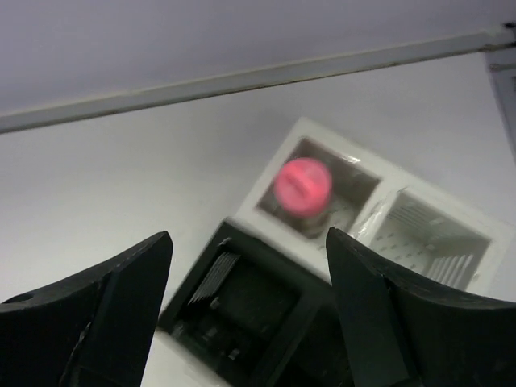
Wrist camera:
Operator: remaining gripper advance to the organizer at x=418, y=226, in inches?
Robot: ~3.1 inches
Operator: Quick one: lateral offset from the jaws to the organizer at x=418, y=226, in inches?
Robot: right 5.7 inches
